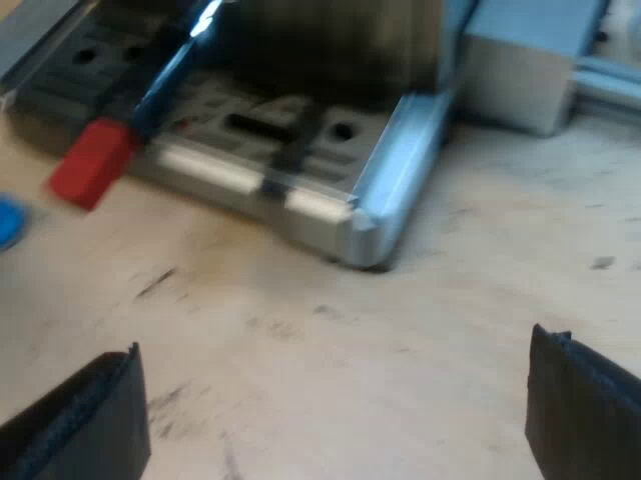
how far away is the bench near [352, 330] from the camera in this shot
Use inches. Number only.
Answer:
15.9
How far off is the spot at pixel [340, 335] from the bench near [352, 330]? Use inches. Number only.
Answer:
0.3
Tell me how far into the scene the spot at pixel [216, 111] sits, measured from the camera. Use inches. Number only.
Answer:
17.3
